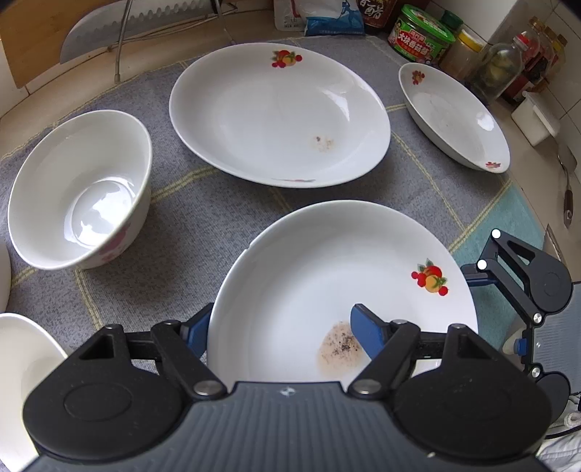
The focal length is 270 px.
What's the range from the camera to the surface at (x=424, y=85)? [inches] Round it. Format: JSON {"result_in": 11}
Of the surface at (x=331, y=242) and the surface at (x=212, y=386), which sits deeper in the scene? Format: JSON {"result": "surface at (x=331, y=242)"}
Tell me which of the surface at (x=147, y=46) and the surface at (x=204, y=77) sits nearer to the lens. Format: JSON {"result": "surface at (x=204, y=77)"}
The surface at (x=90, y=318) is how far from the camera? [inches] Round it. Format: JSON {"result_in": 5}
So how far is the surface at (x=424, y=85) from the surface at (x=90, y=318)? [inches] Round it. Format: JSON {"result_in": 17}
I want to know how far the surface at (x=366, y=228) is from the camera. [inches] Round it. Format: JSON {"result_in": 6}
